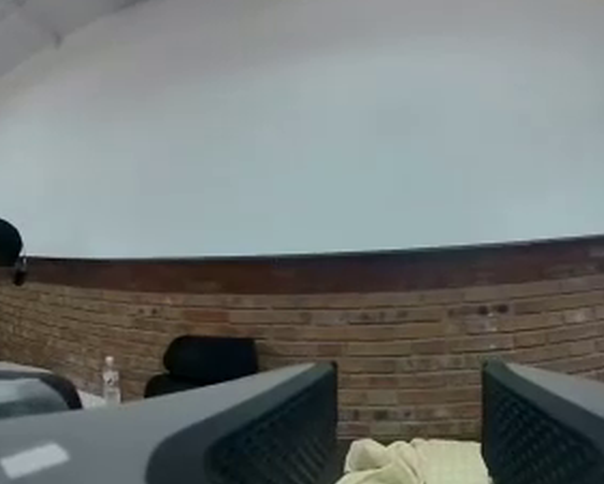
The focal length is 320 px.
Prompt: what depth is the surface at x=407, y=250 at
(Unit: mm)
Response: 1074 mm

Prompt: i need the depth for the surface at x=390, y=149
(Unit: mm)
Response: 1128 mm

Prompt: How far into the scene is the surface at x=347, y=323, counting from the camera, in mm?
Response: 1212 mm

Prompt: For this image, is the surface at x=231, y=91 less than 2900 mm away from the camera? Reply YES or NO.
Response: YES

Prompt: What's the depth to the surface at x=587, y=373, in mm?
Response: 845 mm

